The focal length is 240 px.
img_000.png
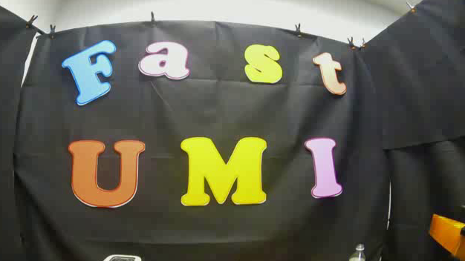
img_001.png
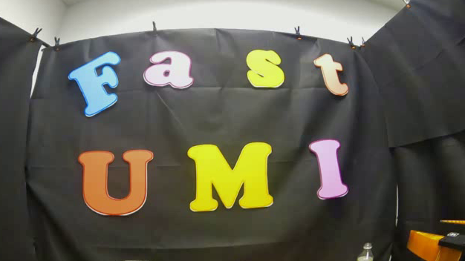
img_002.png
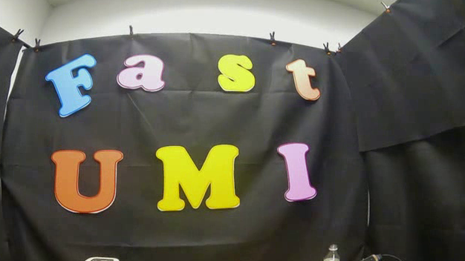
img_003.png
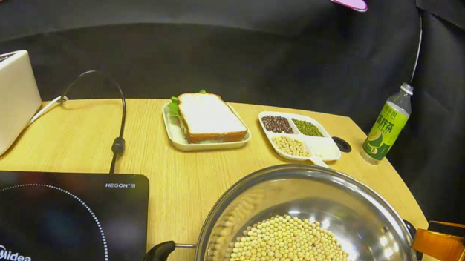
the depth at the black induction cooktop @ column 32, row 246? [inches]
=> Around 4.9 inches
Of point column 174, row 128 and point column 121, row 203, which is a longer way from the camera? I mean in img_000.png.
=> Point column 174, row 128
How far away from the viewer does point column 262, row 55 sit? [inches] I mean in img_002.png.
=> Around 49.5 inches
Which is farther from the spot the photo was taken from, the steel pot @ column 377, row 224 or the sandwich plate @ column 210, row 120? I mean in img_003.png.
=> The sandwich plate
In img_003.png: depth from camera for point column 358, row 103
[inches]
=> Around 26.2 inches
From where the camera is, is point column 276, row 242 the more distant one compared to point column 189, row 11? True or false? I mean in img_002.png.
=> False
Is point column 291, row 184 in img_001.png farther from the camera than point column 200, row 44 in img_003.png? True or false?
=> True
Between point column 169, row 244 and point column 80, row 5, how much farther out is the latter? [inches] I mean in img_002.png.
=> Around 24.6 inches
